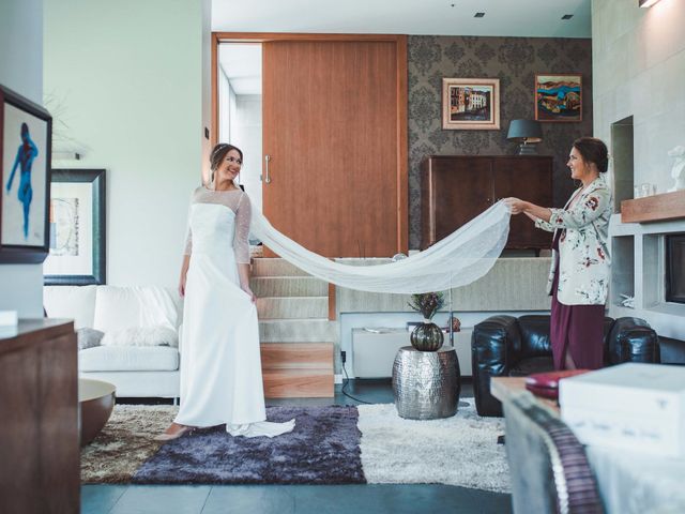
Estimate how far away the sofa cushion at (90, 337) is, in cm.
469.5
